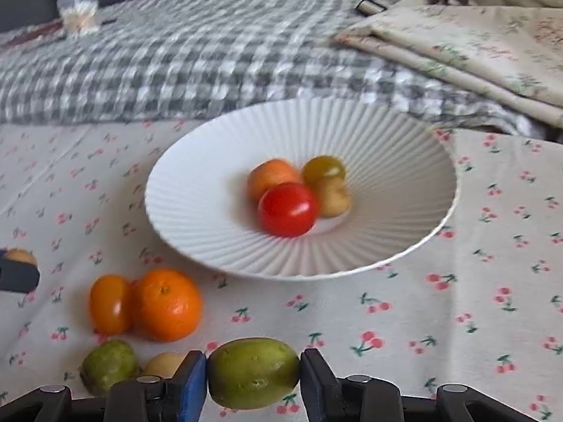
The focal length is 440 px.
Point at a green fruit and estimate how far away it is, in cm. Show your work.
Location: (249, 372)
Endpoints: (253, 338), (253, 409)
Span in pixels = 409 − 338 = 71 px
Real span ≈ 2.3 cm
Distance from the camera = focal length × real span ÷ span in pixels = 440 × 2.3 ÷ 71 = 14.3 cm
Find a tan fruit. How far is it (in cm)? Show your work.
Location: (334, 199)
Endpoints: (327, 177), (338, 215)
Span in pixels = √((338 − 327)² + (215 − 177)²) = 40 px
Real span ≈ 2.7 cm
Distance from the camera = focal length × real span ÷ span in pixels = 440 × 2.7 ÷ 40 = 29.7 cm
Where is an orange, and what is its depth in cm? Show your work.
Location: (167, 300)
Endpoints: (167, 269), (167, 341)
Span in pixels = 341 − 269 = 72 px
Real span ≈ 4.0 cm
Distance from the camera = focal length × real span ÷ span in pixels = 440 × 4.0 ÷ 72 = 24.4 cm
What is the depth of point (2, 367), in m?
0.249
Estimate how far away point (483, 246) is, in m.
0.271
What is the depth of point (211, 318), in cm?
26.2
